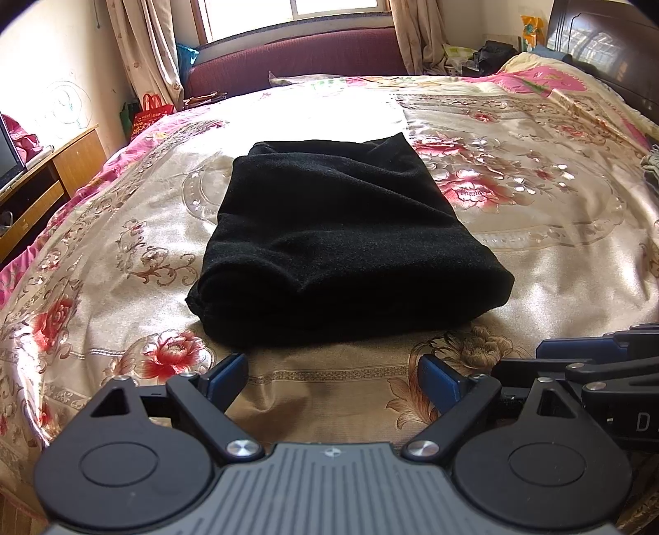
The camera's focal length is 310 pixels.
true distance the surface at (374,275) to the surface at (248,350): 0.099 m
measured depth of the surface at (167,296): 0.260 m
the surface at (483,464)-the surface at (374,275) closer to camera: the surface at (483,464)
camera-to-surface at (259,68) distance: 1.734 m
camera-to-surface at (155,260) distance: 0.299 m
viewer distance to the surface at (248,350): 0.202 m
distance from the surface at (167,296) to the surface at (545,285): 0.336 m
